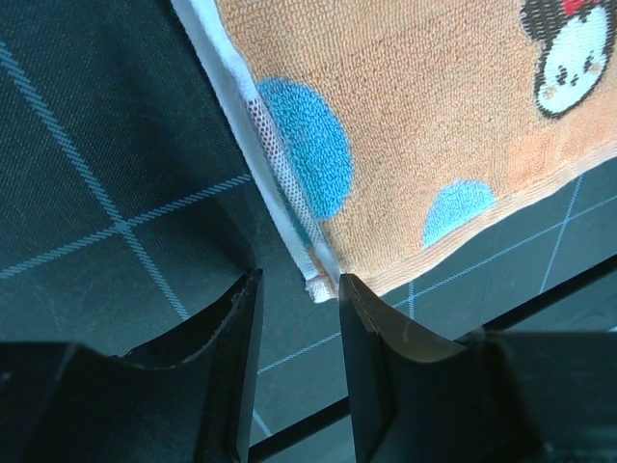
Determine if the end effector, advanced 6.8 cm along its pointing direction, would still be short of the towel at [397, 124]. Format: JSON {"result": false}
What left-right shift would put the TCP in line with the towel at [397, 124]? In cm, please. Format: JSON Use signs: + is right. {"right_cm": 3.3}
